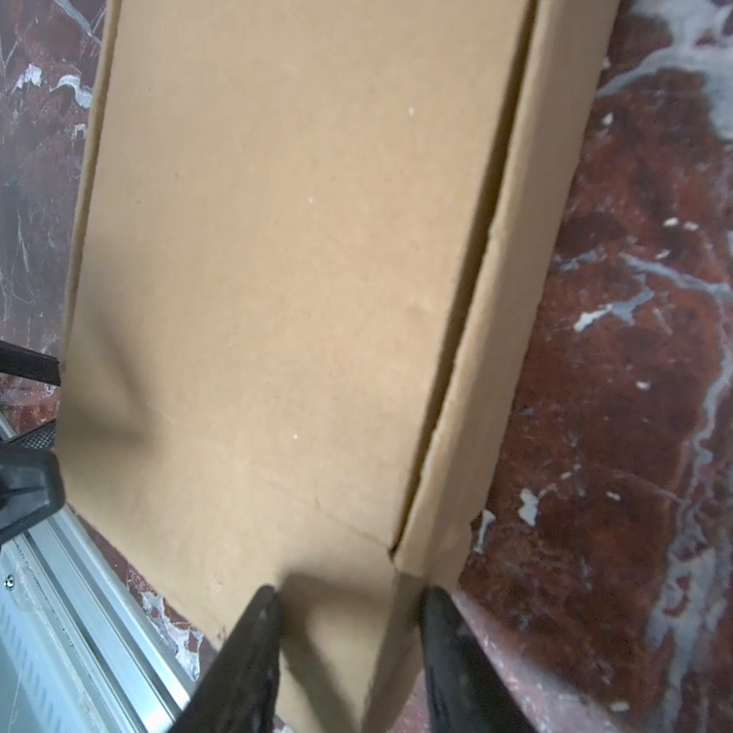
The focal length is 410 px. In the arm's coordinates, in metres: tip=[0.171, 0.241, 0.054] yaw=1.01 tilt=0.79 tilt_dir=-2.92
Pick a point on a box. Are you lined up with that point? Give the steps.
Box: at (333, 156)
Spot straight below the gripper: (339, 605)
Error right in the picture ≈ 0.003 m
Error up in the picture ≈ 0.094 m
Picture right, in the arm's axes = (cos(yaw), sin(yaw)) = (cos(1.01), sin(1.01)) = (0.532, 0.847)
Picture up, in the arm's axes = (-sin(yaw), cos(yaw)) = (-0.847, 0.532)
Move = error right × picture right + error up × picture up = 0.003 × (0.532, 0.847) + 0.094 × (-0.847, 0.532) = (-0.078, 0.053) m
Target = tip + move = (0.171, 0.241) + (-0.078, 0.053) = (0.093, 0.294) m
Length of the move = √((-0.078)² + 0.053²) = 0.094 m
Lined up (within 0.02 m)? 0.094 ≥ 0.02, so no
